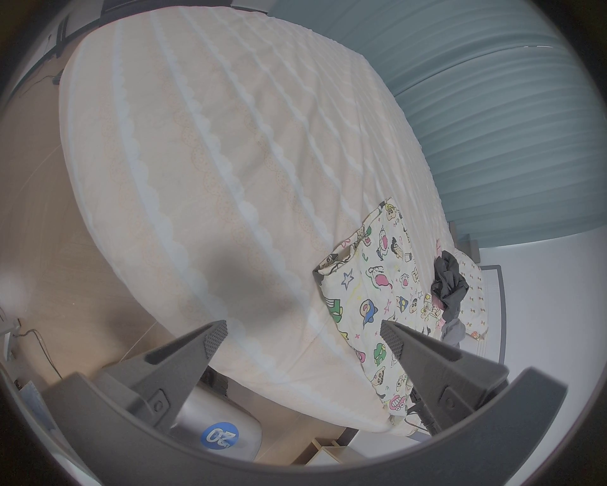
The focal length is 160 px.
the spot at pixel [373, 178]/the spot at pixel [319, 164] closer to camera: The spot at pixel [319, 164].
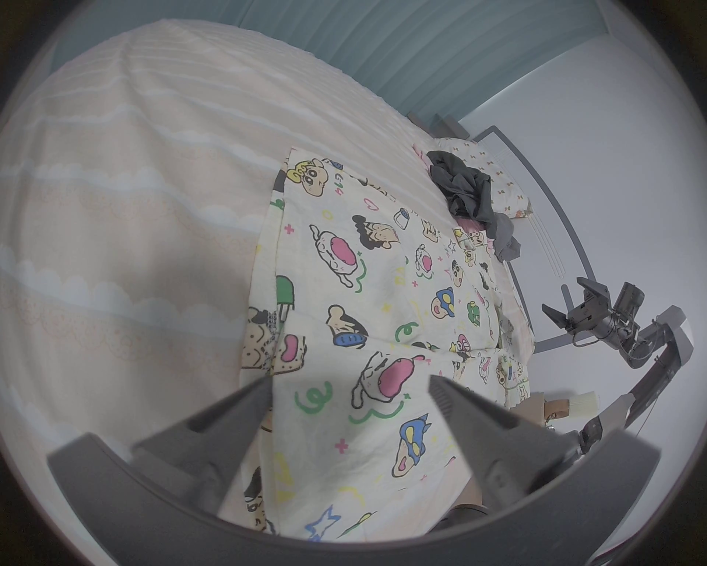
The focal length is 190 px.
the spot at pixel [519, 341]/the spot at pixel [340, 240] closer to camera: The spot at pixel [340, 240].
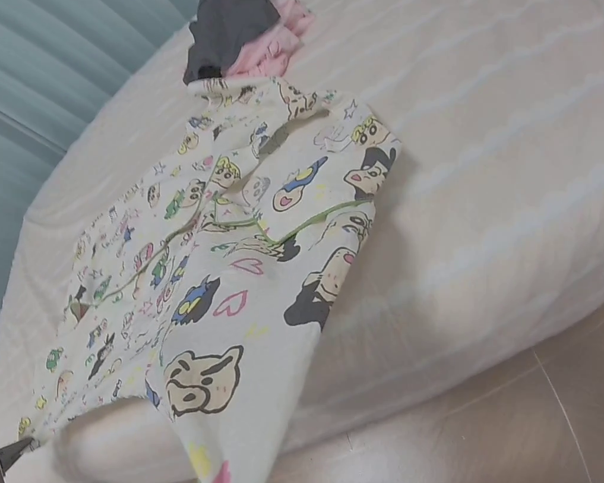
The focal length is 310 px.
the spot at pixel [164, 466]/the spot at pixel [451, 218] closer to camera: The spot at pixel [451, 218].
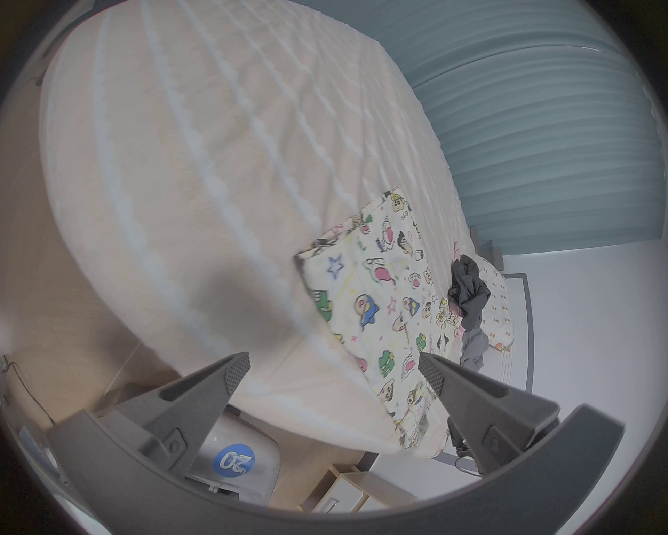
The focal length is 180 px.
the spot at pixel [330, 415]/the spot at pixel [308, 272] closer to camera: The spot at pixel [308, 272].
